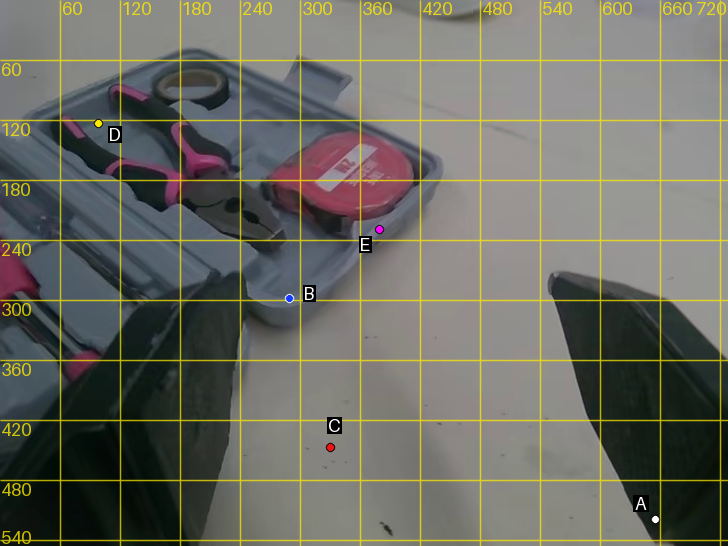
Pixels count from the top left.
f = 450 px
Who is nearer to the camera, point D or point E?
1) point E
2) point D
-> 1
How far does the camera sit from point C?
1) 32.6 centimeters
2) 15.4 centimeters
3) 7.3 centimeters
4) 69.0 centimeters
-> 2
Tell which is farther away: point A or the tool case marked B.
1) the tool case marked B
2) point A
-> 1
